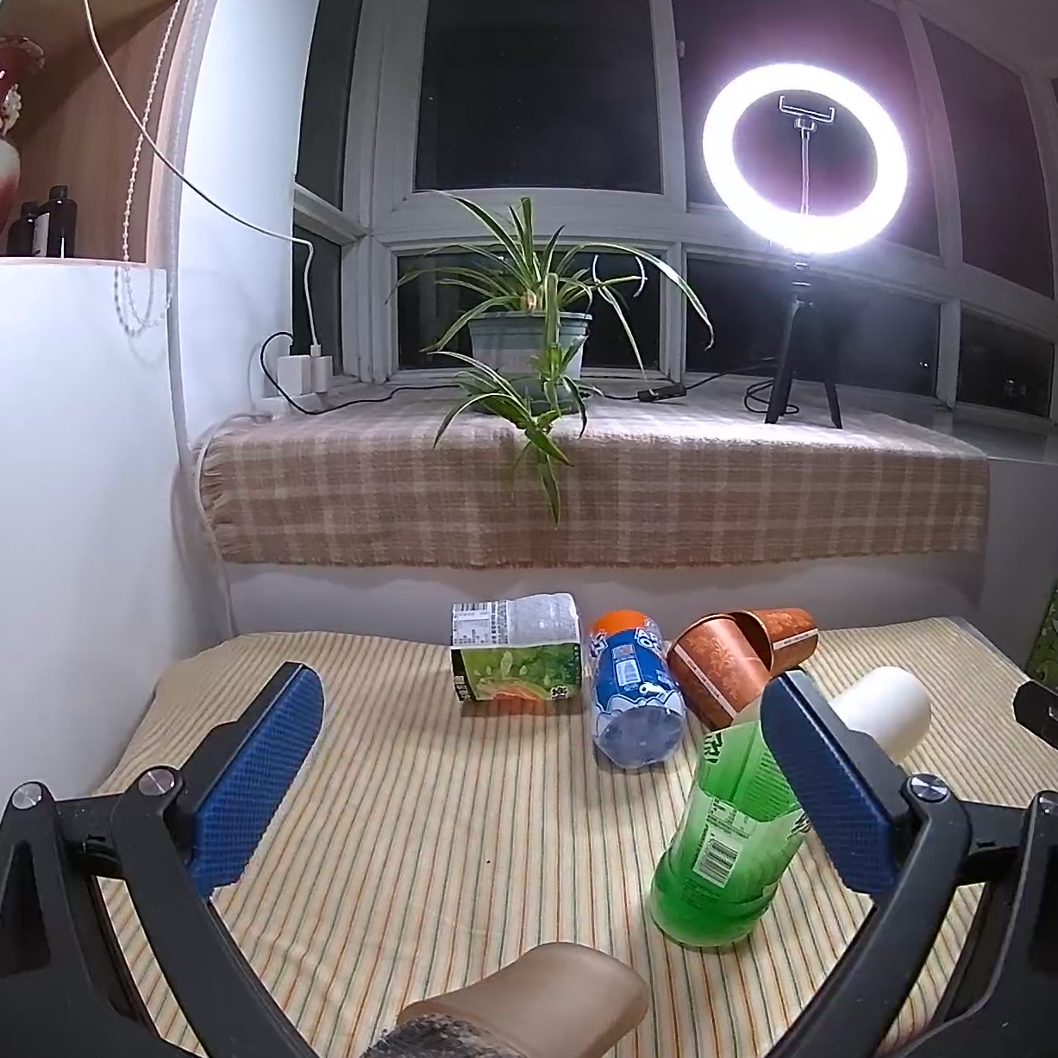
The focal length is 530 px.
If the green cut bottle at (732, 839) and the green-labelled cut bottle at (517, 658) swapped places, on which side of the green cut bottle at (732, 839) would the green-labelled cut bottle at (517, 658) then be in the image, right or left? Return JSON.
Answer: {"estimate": "right"}
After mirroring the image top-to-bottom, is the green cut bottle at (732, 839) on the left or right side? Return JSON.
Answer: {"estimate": "right"}
